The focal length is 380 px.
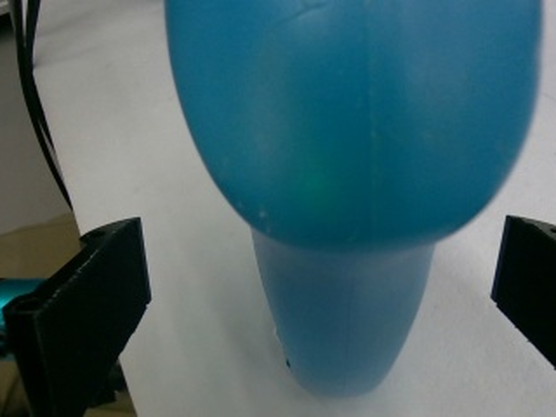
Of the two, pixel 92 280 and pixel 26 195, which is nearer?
pixel 92 280

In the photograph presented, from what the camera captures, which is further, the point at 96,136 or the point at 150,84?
the point at 150,84

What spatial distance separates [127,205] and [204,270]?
0.232 feet

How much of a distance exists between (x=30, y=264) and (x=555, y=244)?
418 mm

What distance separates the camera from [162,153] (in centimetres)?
25.6

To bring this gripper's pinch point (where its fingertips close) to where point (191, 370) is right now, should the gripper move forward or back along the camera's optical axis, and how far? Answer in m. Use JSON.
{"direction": "forward", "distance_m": 0.064}

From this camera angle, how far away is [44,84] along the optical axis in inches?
12.55

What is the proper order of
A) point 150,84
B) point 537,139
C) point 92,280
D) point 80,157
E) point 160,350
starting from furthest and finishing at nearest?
point 150,84
point 80,157
point 537,139
point 160,350
point 92,280

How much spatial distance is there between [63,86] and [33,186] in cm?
105.3

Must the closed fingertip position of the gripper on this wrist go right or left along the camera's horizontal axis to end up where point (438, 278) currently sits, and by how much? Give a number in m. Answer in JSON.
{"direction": "right", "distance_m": 0.071}

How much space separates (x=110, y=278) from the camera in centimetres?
8.1

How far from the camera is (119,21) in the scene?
1.182 feet

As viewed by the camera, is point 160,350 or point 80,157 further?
point 80,157

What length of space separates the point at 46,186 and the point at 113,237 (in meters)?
1.29

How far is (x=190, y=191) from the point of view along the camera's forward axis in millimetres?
235

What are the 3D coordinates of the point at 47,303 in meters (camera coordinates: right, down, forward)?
(-0.037, 0.015, 0.061)

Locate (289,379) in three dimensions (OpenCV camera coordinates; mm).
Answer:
(5, 77, 169)

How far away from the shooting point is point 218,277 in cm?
20.1

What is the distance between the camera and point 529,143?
226 mm

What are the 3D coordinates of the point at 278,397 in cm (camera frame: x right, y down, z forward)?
(0.0, 8.3, 16.6)

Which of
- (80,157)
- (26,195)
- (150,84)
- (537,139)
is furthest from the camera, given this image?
(26,195)

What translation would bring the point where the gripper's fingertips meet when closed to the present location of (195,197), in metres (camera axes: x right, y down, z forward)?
(-0.060, -0.013, 0.120)

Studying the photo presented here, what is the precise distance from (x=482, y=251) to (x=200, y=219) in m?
0.15

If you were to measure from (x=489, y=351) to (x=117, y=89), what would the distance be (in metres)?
0.30

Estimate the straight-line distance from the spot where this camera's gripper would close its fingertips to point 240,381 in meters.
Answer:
0.10

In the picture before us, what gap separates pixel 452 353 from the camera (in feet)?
0.55

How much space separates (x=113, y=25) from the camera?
1.177ft
